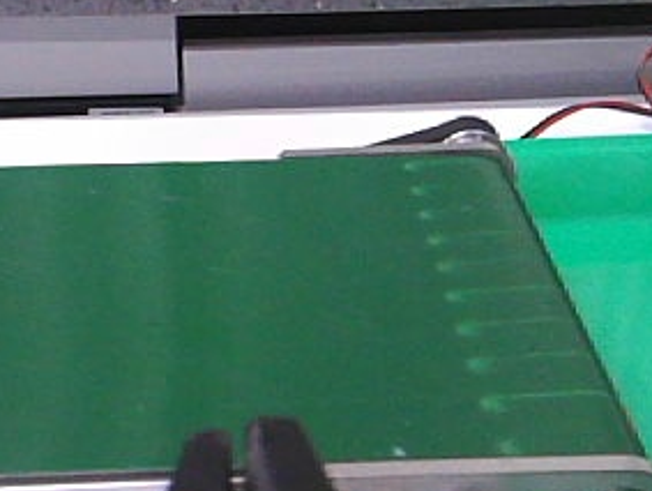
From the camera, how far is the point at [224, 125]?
roughly 551 mm
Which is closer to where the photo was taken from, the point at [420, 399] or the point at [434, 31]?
the point at [420, 399]
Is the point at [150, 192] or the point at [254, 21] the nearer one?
the point at [150, 192]
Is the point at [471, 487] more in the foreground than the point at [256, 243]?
yep
